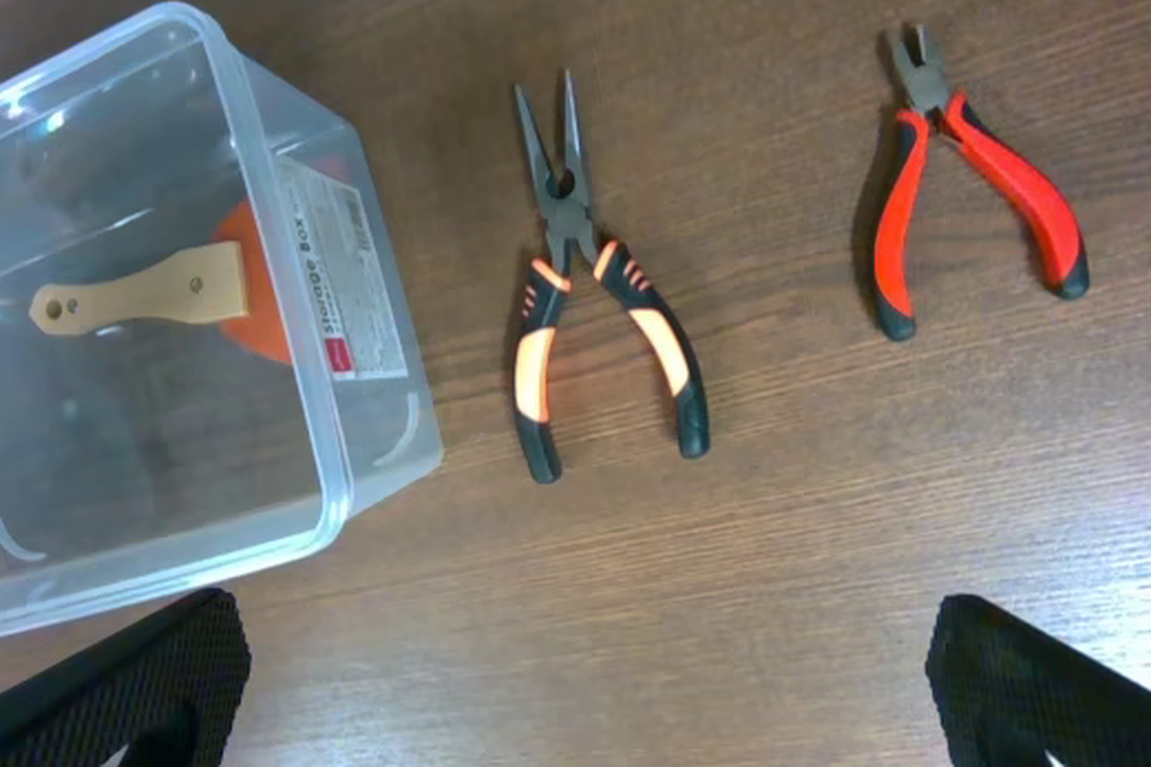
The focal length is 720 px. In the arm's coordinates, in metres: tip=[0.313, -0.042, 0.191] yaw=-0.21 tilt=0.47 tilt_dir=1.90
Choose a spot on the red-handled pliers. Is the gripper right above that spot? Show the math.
Red-handled pliers: pixel (942, 107)
Where the gripper would land: (712, 443)
Error right in the picture ≈ 0.080 m
Error up in the picture ≈ 0.123 m
Picture right, in the arm's axes = (cos(yaw), sin(yaw)) = (cos(-0.21), sin(-0.21)) = (0.978, -0.208)
Picture up, in the arm's axes = (-sin(yaw), cos(yaw)) = (0.208, 0.978)
Move = error right · picture right + error up · picture up = 0.080 · (0.978, -0.208) + 0.123 · (0.208, 0.978) = (0.104, 0.104) m
Goal = tip + move = (0.313, -0.042) + (0.104, 0.104) = (0.417, 0.062) m
Length of the move = √(0.104² + 0.104²) = 0.147 m
Lined up (within 0.02 m)? 0.147 ≥ 0.02, so no
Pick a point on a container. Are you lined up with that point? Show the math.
Container: pixel (129, 460)
Where the gripper would land: (712, 443)
Error right in the picture ≈ -0.298 m
Error up in the picture ≈ -0.023 m
Picture right, in the arm's axes = (cos(yaw), sin(yaw)) = (cos(-0.21), sin(-0.21)) = (0.978, -0.208)
Picture up, in the arm's axes = (-sin(yaw), cos(yaw)) = (0.208, 0.978)
Move = error right · picture right + error up · picture up = -0.298 · (0.978, -0.208) + (-0.023) · (0.208, 0.978) = (-0.296, 0.039) m
Goal = tip + move = (0.313, -0.042) + (-0.296, 0.039) = (0.017, -0.003) m
Length of the move = √((-0.296)² + 0.039²) = 0.299 m
Lined up (within 0.02 m)? 0.299 ≥ 0.02, so no
